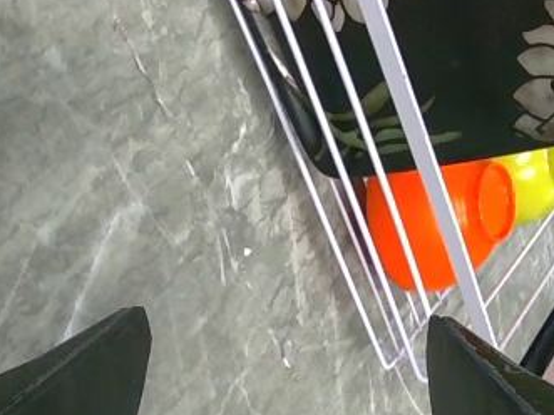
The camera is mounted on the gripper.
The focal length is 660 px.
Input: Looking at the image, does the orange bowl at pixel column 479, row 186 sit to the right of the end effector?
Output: yes
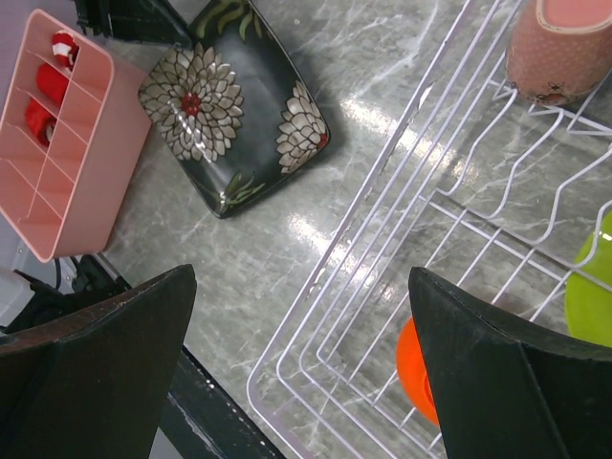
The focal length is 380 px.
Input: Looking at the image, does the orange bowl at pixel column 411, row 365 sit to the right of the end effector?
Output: yes
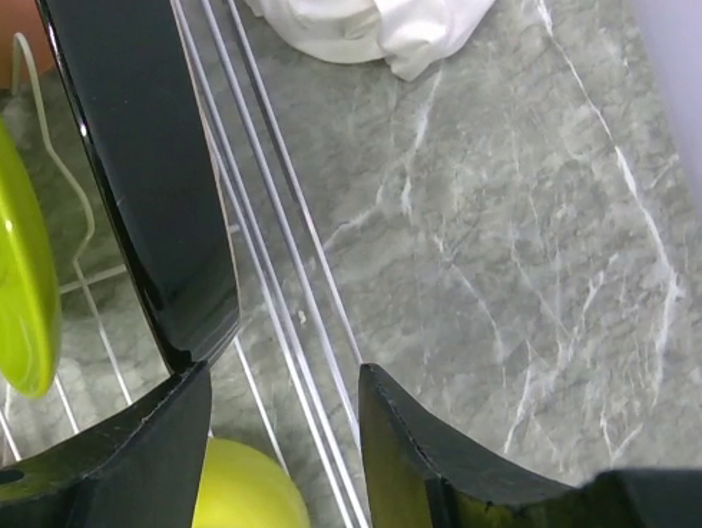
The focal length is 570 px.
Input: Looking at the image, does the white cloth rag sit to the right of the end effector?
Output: yes
